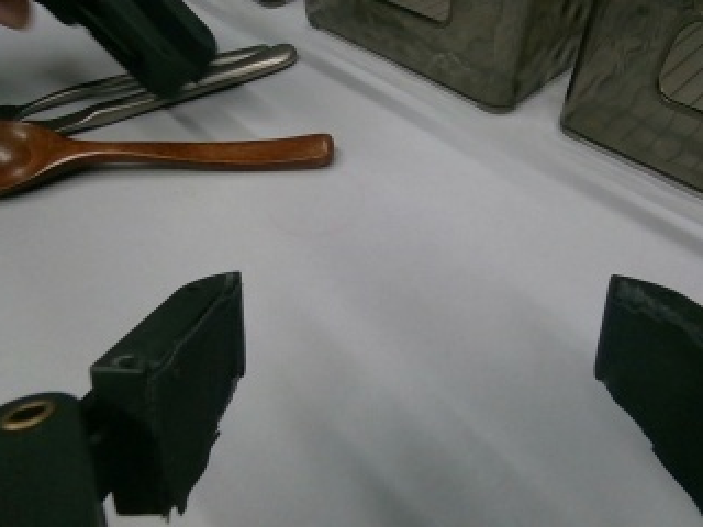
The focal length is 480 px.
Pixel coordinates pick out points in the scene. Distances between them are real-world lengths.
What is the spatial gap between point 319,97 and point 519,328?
0.15 m

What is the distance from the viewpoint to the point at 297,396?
141 millimetres

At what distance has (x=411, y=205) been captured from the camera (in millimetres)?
187

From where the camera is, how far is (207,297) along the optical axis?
0.265 ft

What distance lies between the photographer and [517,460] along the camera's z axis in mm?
124

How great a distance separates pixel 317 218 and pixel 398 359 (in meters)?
0.07

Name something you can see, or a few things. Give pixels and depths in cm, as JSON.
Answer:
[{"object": "spoon", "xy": [73, 152], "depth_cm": 20.7}]

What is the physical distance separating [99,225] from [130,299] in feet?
0.15

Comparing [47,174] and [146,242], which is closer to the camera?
[146,242]

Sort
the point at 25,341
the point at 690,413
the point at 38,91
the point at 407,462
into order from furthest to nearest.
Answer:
the point at 38,91 > the point at 25,341 > the point at 407,462 > the point at 690,413

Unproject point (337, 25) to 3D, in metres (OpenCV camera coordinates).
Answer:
(-0.008, -0.136, 0.271)

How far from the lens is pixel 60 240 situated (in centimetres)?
19.0

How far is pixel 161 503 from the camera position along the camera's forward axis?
0.07m

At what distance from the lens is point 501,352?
144 millimetres

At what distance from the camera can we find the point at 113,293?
0.564 ft

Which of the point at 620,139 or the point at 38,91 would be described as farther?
the point at 38,91

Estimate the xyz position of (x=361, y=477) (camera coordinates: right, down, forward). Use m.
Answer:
(0.003, 0.056, 0.125)

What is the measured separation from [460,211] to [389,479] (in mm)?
102
